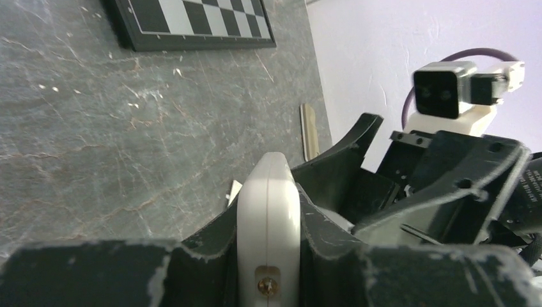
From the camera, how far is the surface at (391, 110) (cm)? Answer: I'd estimate 77.4 cm.
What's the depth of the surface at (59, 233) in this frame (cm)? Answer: Estimated at 17.0 cm.
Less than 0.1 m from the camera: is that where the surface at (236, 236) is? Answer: Yes
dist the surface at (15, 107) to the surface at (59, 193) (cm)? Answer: Somewhere around 5.6 cm.
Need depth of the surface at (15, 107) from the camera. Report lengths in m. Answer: 0.162 m from the camera.
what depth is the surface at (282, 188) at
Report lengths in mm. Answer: Approximately 79 mm.
